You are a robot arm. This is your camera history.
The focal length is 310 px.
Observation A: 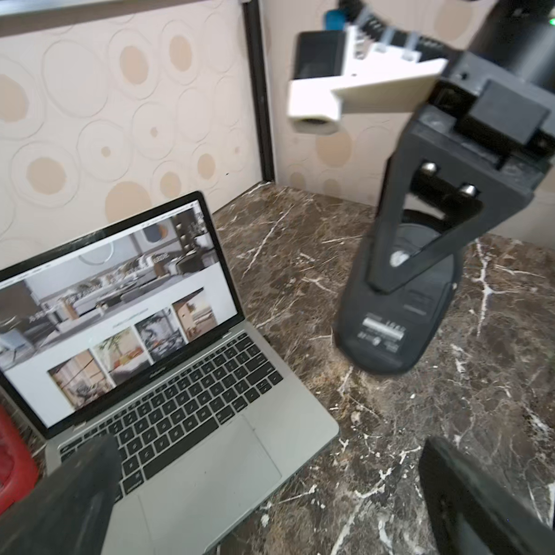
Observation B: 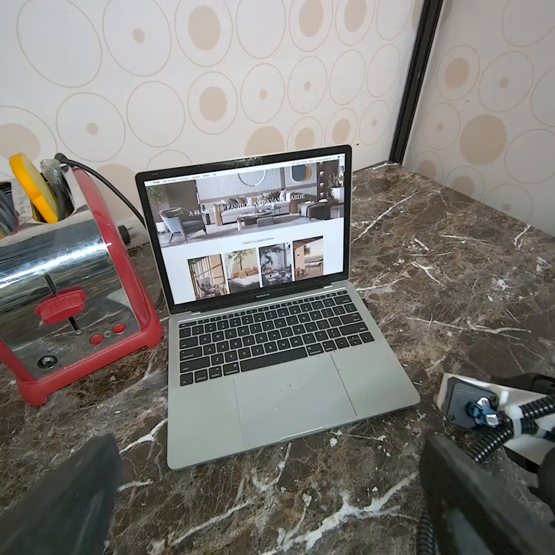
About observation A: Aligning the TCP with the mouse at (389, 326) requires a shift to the right.
